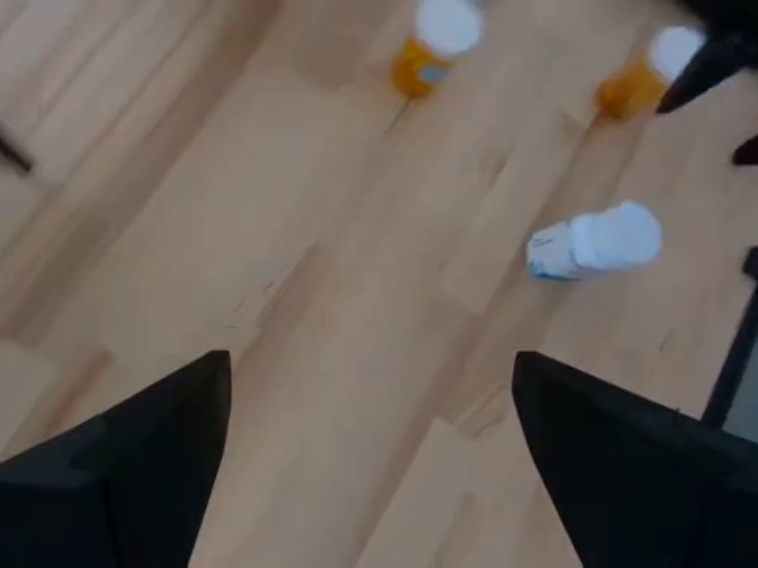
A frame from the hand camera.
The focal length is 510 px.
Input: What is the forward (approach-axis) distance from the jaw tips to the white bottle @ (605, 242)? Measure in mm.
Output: About 214 mm.
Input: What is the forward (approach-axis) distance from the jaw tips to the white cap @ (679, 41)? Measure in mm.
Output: About 314 mm.
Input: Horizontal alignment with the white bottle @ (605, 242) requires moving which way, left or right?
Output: Right, I think.
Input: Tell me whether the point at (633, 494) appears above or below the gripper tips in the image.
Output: In the image, the point at (633, 494) is below the gripper tips.
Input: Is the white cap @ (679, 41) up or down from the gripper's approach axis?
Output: Move the gripper up.
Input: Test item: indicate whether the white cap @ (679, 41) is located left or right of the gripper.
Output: Easy: right.
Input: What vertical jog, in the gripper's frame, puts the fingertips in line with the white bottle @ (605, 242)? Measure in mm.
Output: Go 26 mm down.
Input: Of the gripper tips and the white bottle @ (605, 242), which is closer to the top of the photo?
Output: The white bottle @ (605, 242) is closer to the top edge than the gripper tips.
